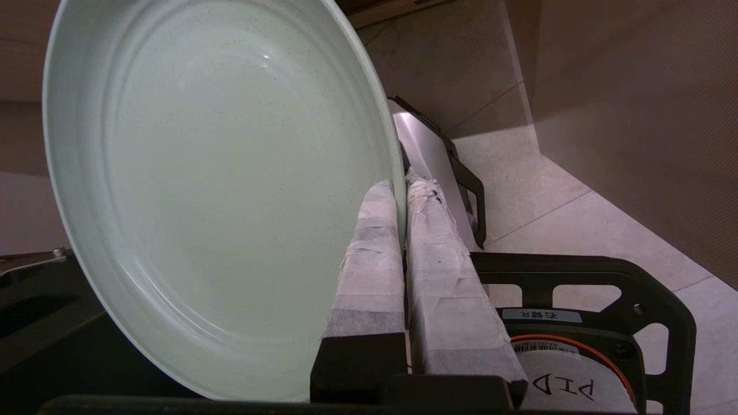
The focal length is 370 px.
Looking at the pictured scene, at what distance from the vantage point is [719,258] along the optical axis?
212 mm

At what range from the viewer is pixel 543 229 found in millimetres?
1056

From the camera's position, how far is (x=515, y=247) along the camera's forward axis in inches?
42.86

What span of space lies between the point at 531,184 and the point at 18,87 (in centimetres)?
129.0

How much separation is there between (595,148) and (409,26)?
78.2cm

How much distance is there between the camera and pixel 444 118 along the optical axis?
106.8 cm

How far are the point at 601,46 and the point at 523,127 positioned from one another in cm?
73.0

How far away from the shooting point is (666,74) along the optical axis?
0.220 meters

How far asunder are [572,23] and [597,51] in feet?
0.239

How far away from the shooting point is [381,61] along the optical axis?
1083mm

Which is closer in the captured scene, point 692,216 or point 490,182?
point 692,216

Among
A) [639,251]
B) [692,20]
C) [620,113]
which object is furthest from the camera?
[639,251]

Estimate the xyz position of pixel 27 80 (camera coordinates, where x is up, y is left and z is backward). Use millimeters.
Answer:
(279, 759, -818)

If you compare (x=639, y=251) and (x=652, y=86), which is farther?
(x=639, y=251)

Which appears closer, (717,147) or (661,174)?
(717,147)

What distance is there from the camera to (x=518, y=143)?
1.023 metres

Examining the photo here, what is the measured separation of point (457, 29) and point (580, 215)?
0.606m

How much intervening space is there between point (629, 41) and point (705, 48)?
92 millimetres

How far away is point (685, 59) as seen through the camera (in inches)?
7.74

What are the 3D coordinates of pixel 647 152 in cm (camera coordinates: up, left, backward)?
(4.1, -20.4, -27.4)

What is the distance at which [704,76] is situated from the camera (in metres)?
0.185

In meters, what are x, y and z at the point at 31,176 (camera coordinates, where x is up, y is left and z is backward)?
(0.085, 0.939, -1.023)

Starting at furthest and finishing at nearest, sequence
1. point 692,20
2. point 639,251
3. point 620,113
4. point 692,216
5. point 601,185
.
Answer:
point 639,251 > point 601,185 > point 620,113 > point 692,216 > point 692,20
